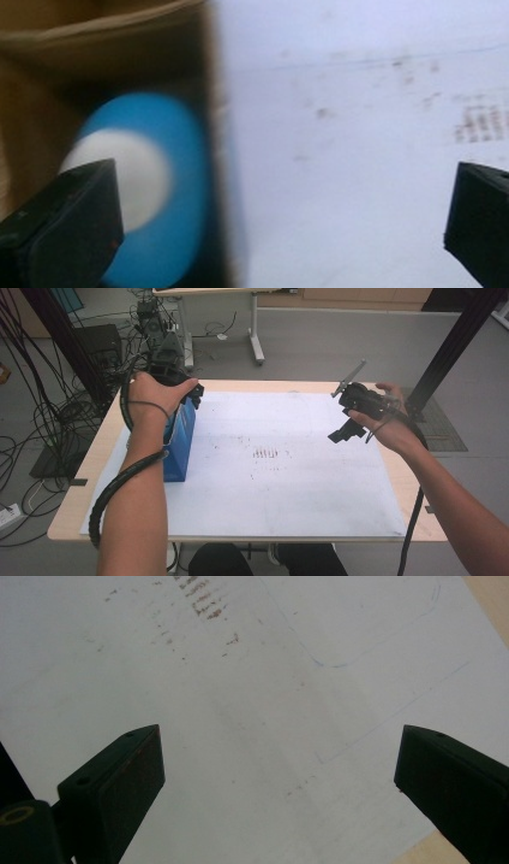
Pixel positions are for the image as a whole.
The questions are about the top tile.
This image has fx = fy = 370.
In this image, the depth of the white cap at (x=137, y=186) is roughly 131 mm.
Taking depth into account, the white sheet at (x=396, y=74) and the white cap at (x=137, y=186) are 256 mm apart.
The camera is separated from the spot at (x=146, y=47) by 186 mm.
The depth of the white sheet at (x=396, y=74) is 316 mm.
